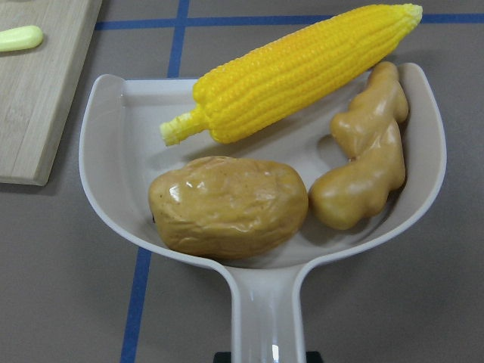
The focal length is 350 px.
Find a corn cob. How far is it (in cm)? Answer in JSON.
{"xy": [266, 85], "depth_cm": 22.4}
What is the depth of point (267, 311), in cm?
14.3
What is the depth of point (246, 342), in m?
0.136
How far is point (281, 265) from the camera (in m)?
0.213
